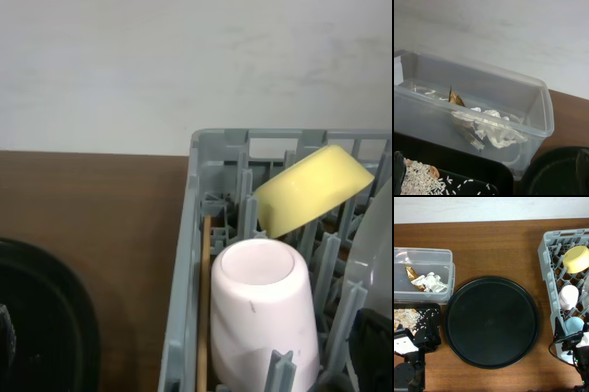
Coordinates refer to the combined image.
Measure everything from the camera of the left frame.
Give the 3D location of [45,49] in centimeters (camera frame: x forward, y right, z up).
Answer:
(56.4, -24.7, 24.0)

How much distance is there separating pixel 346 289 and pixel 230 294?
0.243 ft

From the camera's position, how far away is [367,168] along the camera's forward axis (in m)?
0.44

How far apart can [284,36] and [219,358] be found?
0.47 metres

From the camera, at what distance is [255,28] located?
52.6 cm

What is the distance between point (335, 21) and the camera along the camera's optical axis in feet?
1.69

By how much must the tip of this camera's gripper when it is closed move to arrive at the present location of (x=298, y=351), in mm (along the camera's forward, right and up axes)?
(120, 66, -59)

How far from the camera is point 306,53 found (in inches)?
21.18

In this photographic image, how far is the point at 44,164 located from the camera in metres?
0.60

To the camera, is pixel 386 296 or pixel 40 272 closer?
pixel 386 296

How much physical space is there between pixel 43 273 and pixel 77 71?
36.9 centimetres

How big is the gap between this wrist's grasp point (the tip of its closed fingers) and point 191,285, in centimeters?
13.2

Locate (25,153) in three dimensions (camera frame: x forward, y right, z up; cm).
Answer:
(64.5, -31.9, 7.9)

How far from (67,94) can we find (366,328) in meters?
0.61

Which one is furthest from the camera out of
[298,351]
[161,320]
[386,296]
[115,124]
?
[115,124]

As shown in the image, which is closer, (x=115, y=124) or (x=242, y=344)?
(x=242, y=344)

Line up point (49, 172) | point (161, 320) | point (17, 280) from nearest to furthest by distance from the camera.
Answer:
point (161, 320) < point (17, 280) < point (49, 172)

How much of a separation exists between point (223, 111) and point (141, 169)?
0.552 feet

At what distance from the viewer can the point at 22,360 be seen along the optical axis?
0.886 feet

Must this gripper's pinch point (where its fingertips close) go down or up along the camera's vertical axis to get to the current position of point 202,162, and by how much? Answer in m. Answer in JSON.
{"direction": "up", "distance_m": 0.076}

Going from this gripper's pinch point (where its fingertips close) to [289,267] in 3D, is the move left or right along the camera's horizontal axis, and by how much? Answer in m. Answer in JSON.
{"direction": "right", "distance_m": 0.060}

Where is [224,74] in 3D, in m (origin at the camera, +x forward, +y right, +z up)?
(0.562, 0.045, 0.193)

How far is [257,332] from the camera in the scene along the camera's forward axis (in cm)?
20.7

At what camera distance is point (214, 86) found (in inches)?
22.54

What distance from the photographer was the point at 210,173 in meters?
0.46

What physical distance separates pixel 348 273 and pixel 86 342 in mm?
206

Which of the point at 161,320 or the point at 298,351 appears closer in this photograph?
the point at 298,351
